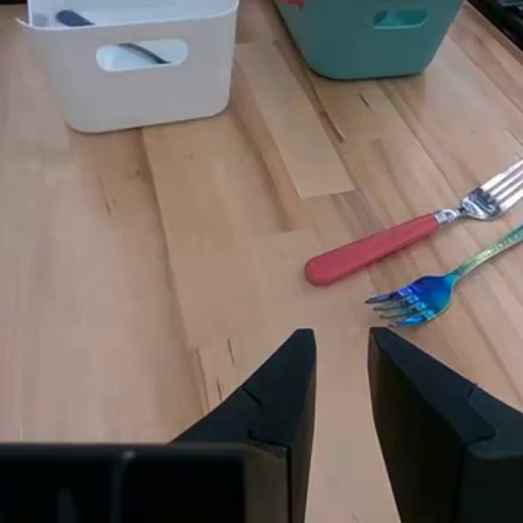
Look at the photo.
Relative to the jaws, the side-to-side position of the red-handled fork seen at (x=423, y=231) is 6.8 cm to the right.
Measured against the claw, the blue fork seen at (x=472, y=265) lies right.
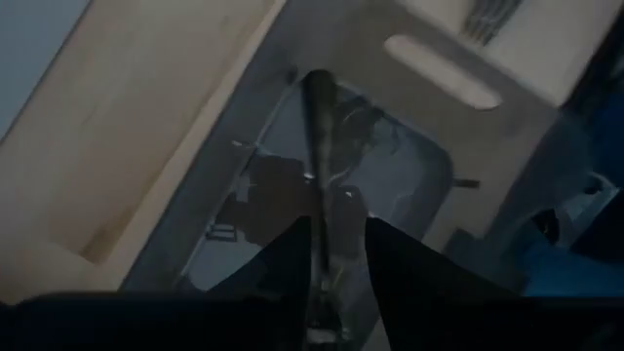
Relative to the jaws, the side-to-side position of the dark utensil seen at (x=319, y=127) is 0.7 cm to the left.
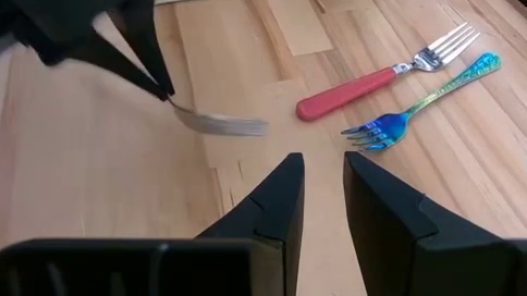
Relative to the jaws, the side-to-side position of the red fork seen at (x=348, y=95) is 3.5 cm to the right.
